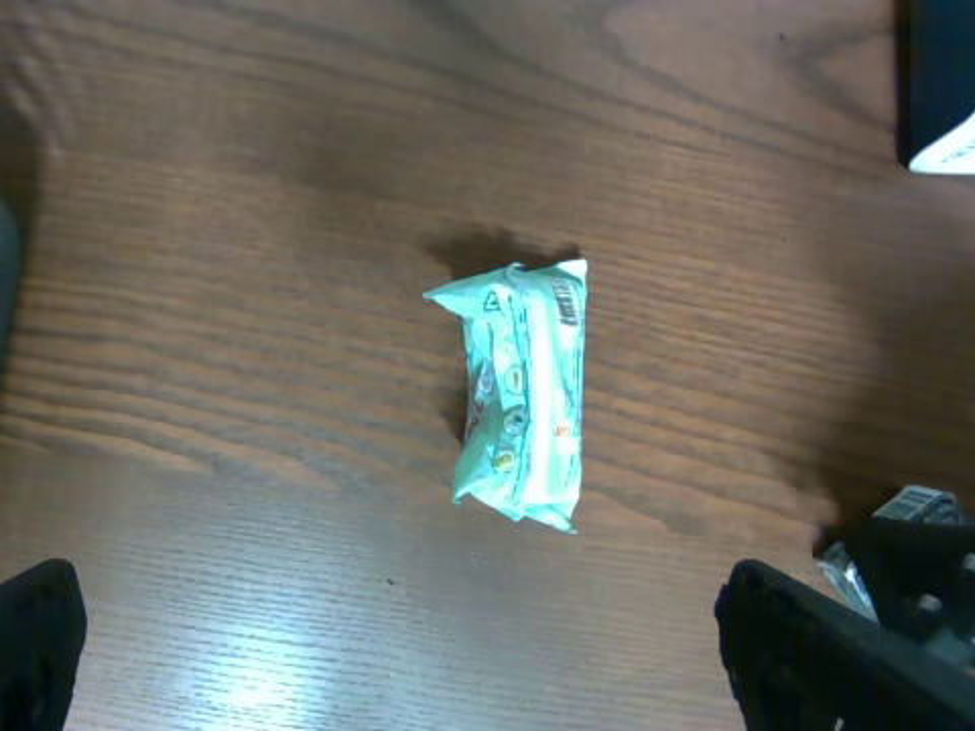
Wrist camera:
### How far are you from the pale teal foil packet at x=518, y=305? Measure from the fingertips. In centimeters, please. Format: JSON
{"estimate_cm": 20.5}

